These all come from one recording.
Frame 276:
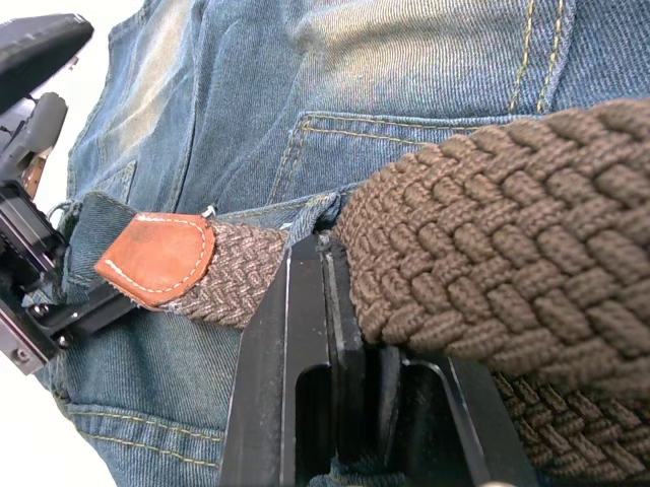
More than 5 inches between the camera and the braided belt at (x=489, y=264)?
No.
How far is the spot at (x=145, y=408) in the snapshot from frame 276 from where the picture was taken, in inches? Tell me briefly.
It's 5.3 inches away.
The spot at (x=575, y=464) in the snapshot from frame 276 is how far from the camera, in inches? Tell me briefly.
Depth: 2.6 inches.
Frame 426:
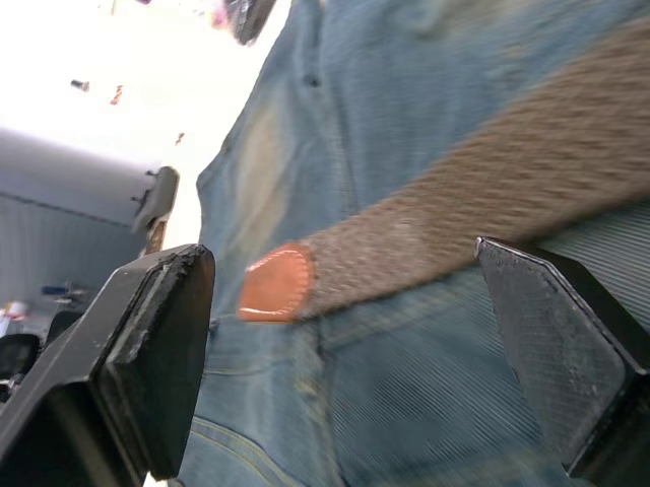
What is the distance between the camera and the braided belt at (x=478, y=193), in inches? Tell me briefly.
4.5 inches from the camera.
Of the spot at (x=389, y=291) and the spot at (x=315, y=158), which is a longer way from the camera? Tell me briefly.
The spot at (x=315, y=158).
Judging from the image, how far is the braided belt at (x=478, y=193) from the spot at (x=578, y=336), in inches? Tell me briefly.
Looks like 2.3 inches.
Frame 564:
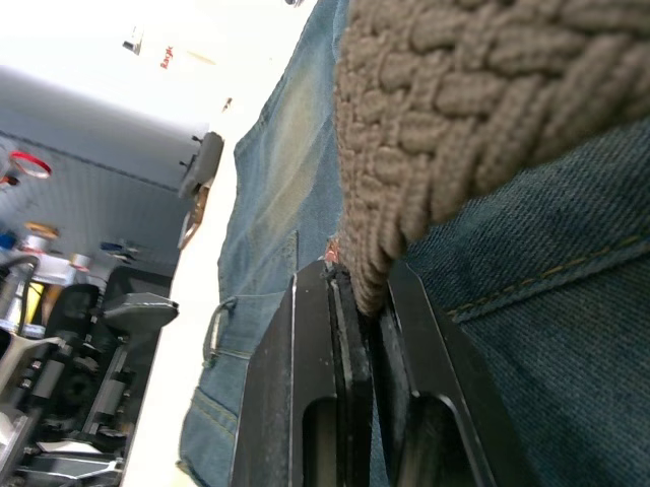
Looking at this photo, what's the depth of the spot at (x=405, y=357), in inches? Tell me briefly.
The spot at (x=405, y=357) sits about 2.4 inches away.
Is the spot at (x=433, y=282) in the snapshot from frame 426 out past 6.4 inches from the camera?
No.
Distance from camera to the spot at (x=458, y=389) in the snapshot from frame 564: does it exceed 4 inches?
No.
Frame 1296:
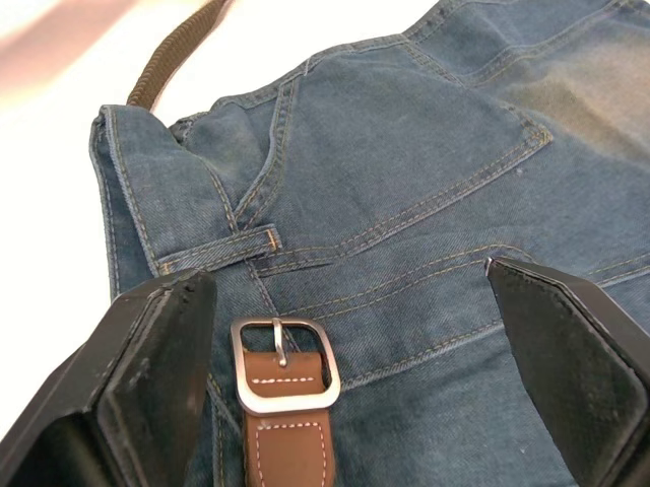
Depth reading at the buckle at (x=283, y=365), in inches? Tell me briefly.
Approximately 4.9 inches.
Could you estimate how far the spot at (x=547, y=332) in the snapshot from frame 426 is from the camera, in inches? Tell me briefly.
Close to 2.8 inches.
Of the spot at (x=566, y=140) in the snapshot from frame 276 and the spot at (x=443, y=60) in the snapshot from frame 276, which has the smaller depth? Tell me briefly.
The spot at (x=566, y=140) in the snapshot from frame 276, it seems.
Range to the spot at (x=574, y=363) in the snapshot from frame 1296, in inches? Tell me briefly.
Roughly 2.7 inches.
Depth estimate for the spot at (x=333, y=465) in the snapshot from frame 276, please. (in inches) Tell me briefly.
Looks like 2.6 inches.
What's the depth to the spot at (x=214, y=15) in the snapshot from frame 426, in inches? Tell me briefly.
23.3 inches from the camera.
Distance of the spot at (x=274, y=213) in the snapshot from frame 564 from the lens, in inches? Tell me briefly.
Somewhere near 13.3 inches.
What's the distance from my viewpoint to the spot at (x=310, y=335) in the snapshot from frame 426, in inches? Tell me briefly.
Its depth is about 7.0 inches.
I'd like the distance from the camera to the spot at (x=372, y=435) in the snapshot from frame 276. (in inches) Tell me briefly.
Approximately 2.5 inches.
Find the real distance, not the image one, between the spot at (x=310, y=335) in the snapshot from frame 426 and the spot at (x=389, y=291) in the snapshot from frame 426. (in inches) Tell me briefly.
I'd say 2.0 inches.
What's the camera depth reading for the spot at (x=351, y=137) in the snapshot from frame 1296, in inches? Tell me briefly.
About 8.0 inches.
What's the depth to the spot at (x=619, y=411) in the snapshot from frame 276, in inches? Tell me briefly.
It's roughly 2.4 inches from the lens.
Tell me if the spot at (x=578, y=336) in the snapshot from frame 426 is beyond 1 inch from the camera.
Yes.
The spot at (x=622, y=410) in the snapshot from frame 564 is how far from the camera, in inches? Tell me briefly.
3.1 inches or so.
